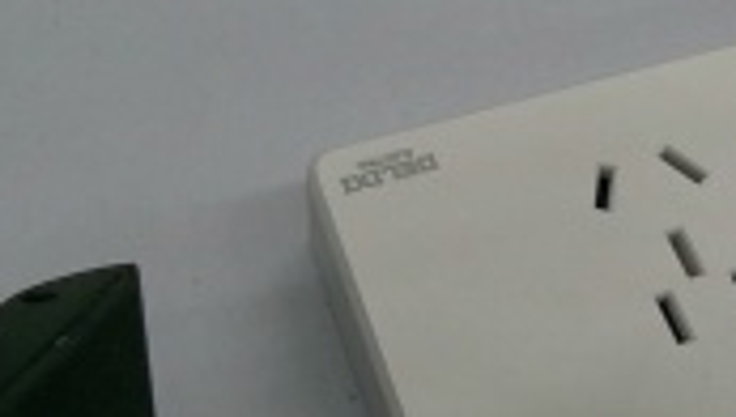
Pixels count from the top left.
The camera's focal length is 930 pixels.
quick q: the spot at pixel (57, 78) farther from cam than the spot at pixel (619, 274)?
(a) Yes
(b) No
(a) Yes
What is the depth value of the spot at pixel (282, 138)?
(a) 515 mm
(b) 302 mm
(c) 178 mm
(c) 178 mm
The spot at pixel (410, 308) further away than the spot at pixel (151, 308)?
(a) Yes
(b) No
(b) No
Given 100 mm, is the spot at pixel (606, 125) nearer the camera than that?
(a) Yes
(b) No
(b) No
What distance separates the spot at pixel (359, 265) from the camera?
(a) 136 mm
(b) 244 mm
(a) 136 mm
